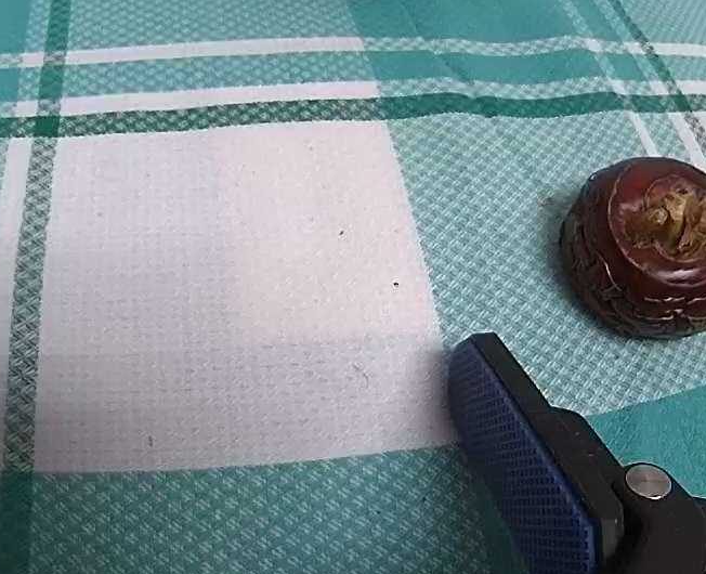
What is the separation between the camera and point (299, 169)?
14.2 cm

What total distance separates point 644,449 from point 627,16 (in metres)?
0.140

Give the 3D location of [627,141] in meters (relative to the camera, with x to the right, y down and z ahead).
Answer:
(0.074, -0.034, 0.163)

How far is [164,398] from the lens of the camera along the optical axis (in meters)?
0.113

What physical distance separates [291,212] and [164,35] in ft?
0.205

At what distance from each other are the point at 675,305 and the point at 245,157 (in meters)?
0.096

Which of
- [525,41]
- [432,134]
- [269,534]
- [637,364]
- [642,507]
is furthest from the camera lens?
[525,41]

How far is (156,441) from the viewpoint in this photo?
0.109 metres

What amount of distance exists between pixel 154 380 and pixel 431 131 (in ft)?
0.277

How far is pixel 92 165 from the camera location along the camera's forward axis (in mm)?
134

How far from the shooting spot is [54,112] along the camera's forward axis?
139 millimetres

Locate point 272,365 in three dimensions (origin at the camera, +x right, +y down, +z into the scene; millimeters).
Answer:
(-14, 14, 120)

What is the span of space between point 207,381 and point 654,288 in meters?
0.086

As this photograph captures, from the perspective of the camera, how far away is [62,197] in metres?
0.128

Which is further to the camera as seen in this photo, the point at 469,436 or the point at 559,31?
the point at 559,31

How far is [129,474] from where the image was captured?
10.6 centimetres

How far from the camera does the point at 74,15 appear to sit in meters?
0.155

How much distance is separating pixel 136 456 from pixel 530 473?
0.063m

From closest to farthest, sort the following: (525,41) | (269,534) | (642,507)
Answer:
(642,507), (269,534), (525,41)

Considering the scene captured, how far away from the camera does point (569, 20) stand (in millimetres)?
185

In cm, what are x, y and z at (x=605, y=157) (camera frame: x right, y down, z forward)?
(6.5, -2.9, 15.9)

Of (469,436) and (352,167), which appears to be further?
(352,167)

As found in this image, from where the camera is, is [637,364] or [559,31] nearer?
[637,364]
